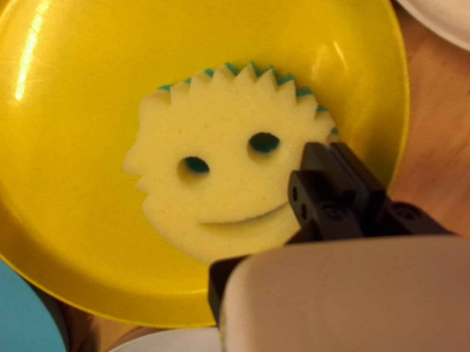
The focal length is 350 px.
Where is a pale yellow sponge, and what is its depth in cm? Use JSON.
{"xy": [230, 124], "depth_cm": 15.5}
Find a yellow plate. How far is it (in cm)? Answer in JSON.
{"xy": [45, 66], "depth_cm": 19.0}
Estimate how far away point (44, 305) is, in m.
0.233
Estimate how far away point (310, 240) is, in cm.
10.6
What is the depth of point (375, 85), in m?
0.171
